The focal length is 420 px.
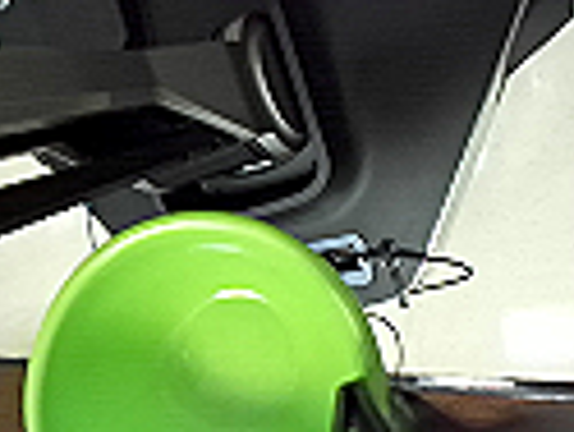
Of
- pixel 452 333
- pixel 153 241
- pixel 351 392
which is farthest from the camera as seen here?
pixel 452 333

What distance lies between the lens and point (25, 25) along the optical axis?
0.546 m

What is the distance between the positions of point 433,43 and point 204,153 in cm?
21.3

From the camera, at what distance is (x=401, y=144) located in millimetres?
367

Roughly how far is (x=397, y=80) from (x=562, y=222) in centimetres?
45.2

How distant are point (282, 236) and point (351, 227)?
25.1 centimetres

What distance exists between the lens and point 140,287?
17.4cm

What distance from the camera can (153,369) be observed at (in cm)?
17.8

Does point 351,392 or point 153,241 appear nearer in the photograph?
point 351,392

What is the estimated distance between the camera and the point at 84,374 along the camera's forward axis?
16.6 cm

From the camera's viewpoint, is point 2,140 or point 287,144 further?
point 287,144

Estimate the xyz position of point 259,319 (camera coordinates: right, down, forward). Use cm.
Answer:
(-1.2, 4.5, 17.9)

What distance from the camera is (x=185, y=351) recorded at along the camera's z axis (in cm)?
18.3

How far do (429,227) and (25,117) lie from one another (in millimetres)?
311

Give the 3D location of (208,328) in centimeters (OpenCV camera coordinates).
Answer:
(-3.4, 4.9, 18.4)

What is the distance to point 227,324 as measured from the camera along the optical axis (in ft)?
0.598

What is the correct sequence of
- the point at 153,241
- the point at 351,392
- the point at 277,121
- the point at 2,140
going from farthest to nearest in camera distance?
the point at 277,121, the point at 2,140, the point at 153,241, the point at 351,392

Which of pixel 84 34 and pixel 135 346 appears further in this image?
pixel 84 34

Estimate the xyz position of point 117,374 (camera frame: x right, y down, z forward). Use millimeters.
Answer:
(-68, 64, 171)

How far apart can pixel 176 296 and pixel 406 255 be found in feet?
0.844

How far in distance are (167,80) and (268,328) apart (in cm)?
18.0

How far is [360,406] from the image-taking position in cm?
12.4

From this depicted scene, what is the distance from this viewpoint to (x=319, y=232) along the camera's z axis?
0.412 m
